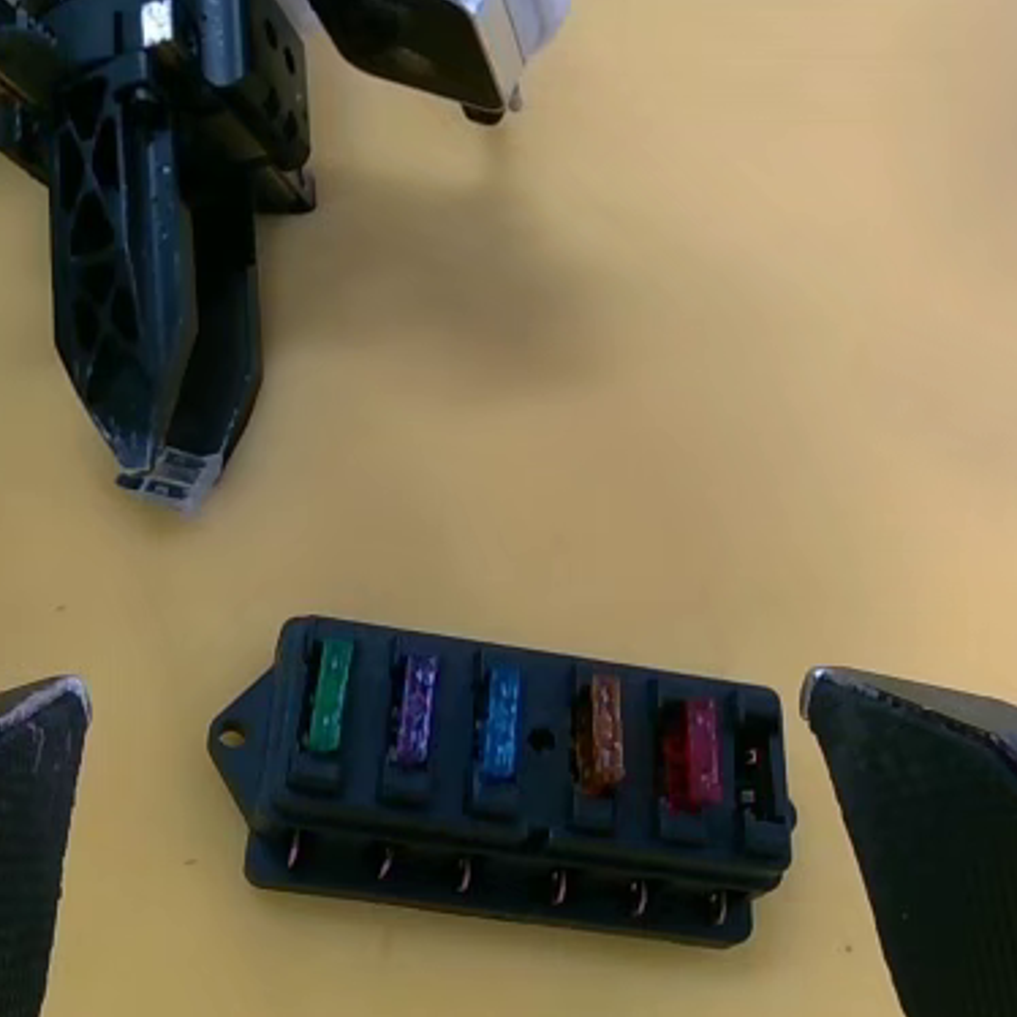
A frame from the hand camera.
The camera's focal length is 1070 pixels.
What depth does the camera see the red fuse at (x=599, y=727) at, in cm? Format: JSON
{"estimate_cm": 17.2}

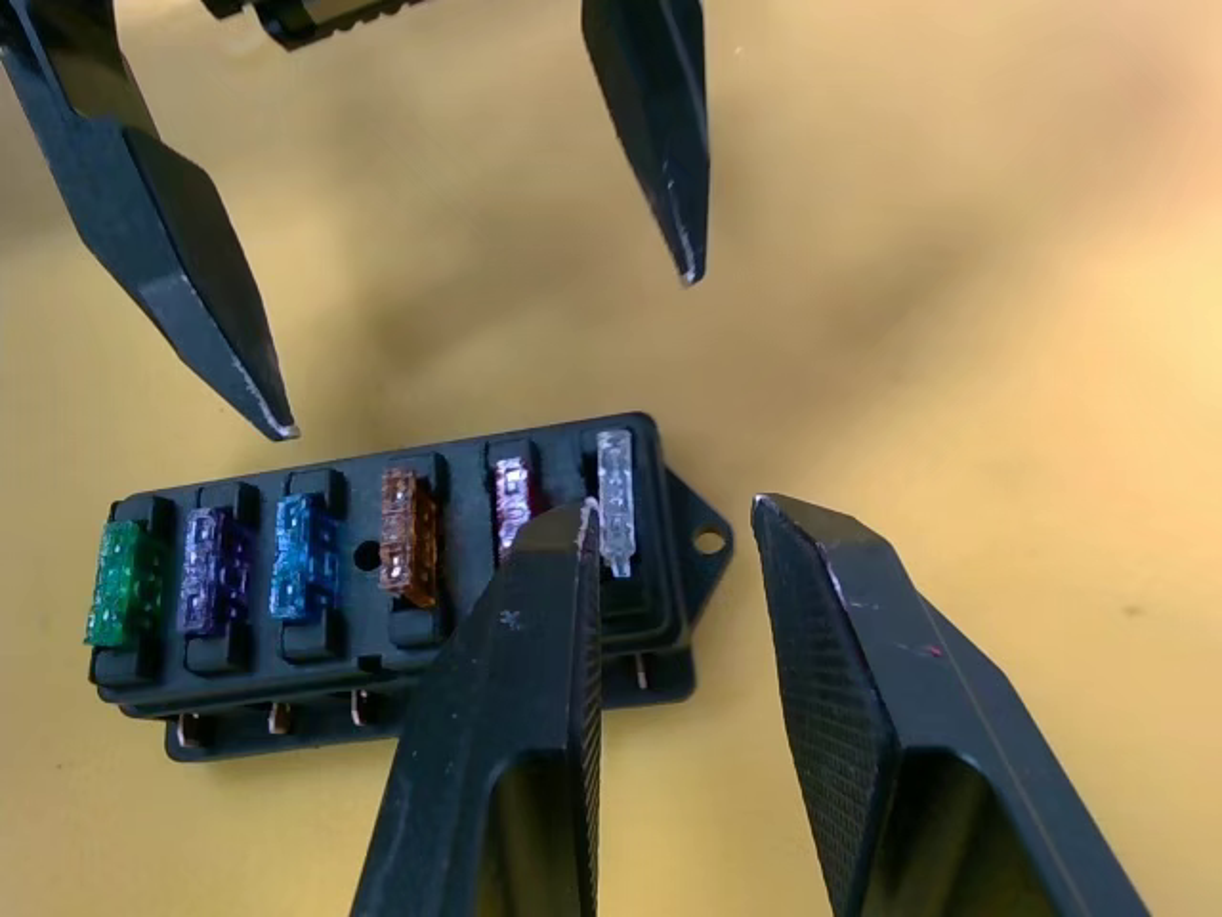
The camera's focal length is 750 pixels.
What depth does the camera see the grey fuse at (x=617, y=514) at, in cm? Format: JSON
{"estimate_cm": 11.2}

